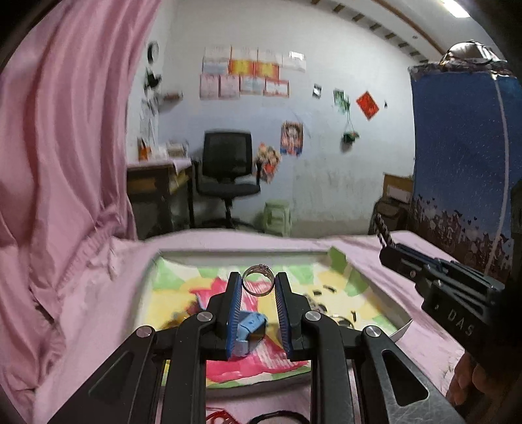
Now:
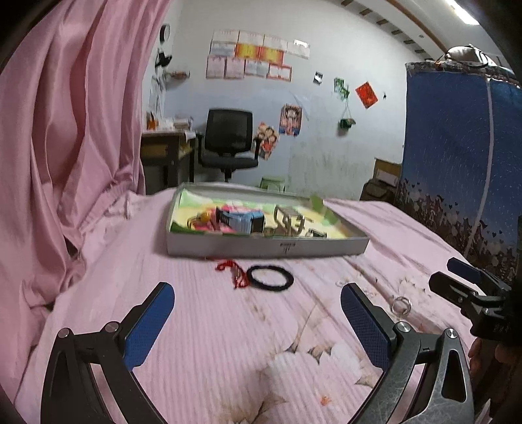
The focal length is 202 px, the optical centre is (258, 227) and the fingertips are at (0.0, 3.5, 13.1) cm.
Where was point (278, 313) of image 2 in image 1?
out of view
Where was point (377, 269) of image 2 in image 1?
[417, 363]
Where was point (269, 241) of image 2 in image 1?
[277, 382]
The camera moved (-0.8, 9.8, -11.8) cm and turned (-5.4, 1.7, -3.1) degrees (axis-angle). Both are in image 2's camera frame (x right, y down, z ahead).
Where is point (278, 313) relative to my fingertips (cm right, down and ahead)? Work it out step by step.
Match in image 1: out of view, so can't triangulate
Depth: about 17.4 cm
Right of the camera: about 1.9 cm
Down from the camera: about 7.9 cm
Offset = (right, down, depth) - fingertips = (1.9, 7.9, 17.4) - (0.0, 3.5, 13.1) = (1.9, 4.4, 4.3) cm
Between the fingers? no
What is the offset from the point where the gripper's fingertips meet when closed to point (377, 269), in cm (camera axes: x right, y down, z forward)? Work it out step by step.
Match in image 1: (417, 363)
Lens distortion: too large to triangulate
Depth: about 28.3 cm
Right of the camera: about 19.6 cm
Down from the camera: about 7.0 cm
Offset = (right, down, depth) - fingertips = (19.6, 7.0, 28.3) - (0.0, 3.5, 13.1) = (19.6, 3.5, 15.2) cm
Between the fingers? no
